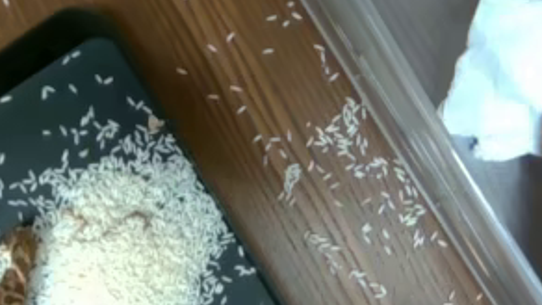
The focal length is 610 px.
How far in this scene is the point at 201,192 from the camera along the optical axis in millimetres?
350

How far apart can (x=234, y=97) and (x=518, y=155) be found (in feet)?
0.53

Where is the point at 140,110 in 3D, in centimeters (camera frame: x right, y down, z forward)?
(-7.7, -2.4, 34.7)

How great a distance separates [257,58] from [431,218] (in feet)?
0.44

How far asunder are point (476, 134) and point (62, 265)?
246mm

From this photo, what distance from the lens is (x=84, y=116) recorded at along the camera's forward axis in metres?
0.35

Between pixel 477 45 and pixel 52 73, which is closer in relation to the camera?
pixel 477 45

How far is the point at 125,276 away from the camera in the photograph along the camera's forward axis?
1.148 feet

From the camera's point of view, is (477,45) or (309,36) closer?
(477,45)

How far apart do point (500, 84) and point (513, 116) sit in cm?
1.9

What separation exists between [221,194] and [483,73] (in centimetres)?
15.4

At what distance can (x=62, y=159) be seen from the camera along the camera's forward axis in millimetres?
348

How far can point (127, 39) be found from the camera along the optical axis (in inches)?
13.70

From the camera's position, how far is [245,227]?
353mm

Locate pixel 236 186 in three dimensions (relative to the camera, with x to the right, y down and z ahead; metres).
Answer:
(-0.021, 0.020, 0.352)

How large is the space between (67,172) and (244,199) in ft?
0.35

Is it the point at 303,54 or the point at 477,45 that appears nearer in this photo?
the point at 477,45

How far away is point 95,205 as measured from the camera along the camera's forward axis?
0.35m

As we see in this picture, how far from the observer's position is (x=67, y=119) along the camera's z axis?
347 mm

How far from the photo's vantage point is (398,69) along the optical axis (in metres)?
0.26

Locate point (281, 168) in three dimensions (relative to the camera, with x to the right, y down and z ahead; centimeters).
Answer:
(0.5, 0.9, 35.2)
